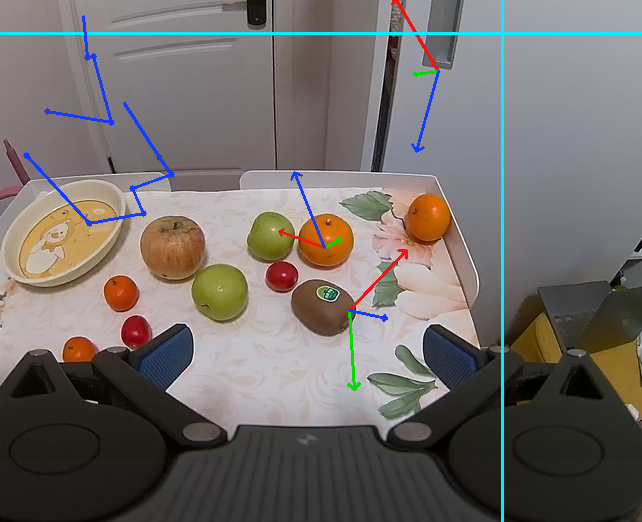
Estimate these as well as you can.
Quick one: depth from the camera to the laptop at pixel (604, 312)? 56.5 cm
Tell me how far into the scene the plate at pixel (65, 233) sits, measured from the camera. 40.9 cm
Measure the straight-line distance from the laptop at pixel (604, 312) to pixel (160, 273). 79.4 cm
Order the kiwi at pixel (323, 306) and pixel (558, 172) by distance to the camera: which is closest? The kiwi at pixel (323, 306)
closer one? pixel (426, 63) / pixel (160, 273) Pixel (160, 273)
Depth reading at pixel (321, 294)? 33.4 cm
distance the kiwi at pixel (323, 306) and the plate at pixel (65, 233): 37.6 cm
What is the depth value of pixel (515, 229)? 67.6 cm
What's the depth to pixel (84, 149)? 121.9 cm
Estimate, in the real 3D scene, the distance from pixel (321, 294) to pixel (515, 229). 54.1 cm
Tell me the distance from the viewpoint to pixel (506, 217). 64.9 cm
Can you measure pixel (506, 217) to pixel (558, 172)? 14.5 cm
